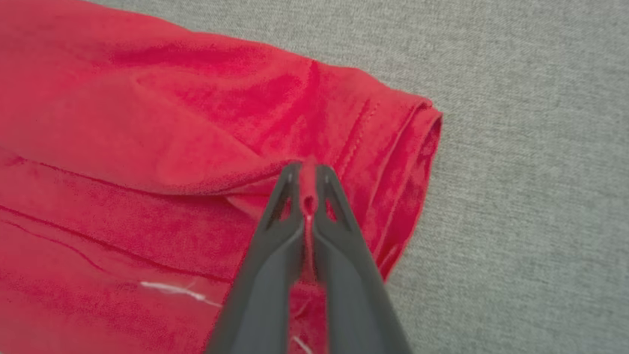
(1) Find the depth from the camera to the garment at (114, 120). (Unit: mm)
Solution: approx. 150mm
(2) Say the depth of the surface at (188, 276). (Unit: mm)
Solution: approx. 144mm
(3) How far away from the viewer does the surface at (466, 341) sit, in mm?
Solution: approx. 134mm
